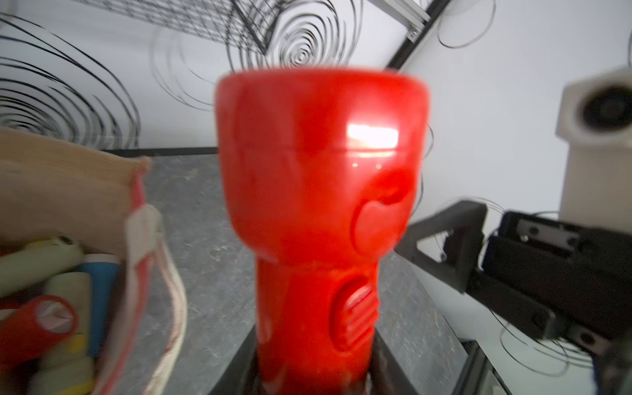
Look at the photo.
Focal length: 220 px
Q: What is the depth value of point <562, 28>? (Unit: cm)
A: 42.8 centimeters
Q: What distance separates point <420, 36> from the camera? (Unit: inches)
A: 23.4 inches
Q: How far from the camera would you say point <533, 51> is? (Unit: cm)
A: 46.1 centimeters
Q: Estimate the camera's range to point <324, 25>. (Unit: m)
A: 0.472 meters
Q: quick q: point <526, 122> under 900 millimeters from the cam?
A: Yes
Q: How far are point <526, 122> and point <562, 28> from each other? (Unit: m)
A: 0.163 meters
